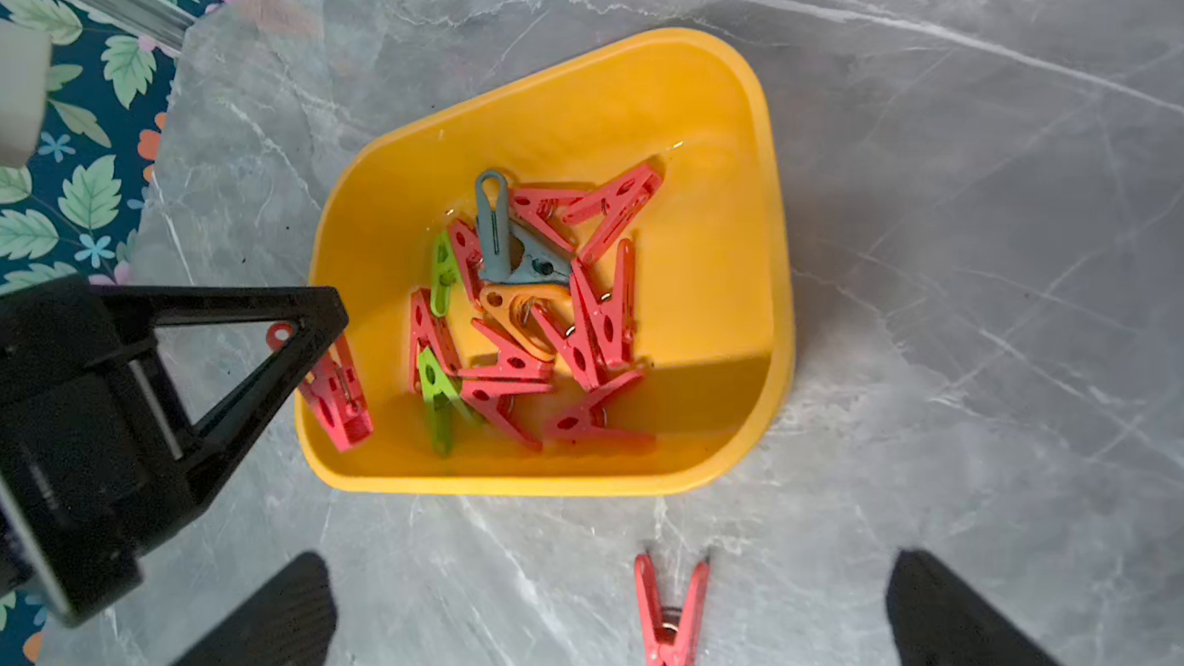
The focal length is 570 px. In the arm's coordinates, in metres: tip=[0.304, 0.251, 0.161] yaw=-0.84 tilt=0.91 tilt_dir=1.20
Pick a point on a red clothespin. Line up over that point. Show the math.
Red clothespin: pixel (334, 392)
Where the gripper would land: (802, 515)
Gap right in the picture ≈ -0.157 m
Gap up in the picture ≈ 0.042 m
Picture right, in the arm's axes = (cos(yaw), sin(yaw)) = (cos(-0.84), sin(-0.84)) = (0.667, -0.745)
Picture up, in the arm's axes = (-sin(yaw), cos(yaw)) = (0.745, 0.667)
Move = gap right × picture right + gap up × picture up = -0.157 × (0.667, -0.745) + 0.042 × (0.745, 0.667) = (-0.073, 0.145) m
Goal = tip + move = (0.304, 0.251) + (-0.073, 0.145) = (0.231, 0.396) m
Distance to move = √((-0.073)² + 0.145²) = 0.162 m
Lined up before moving (within 0.02 m)? 0.162 ≥ 0.02, so no
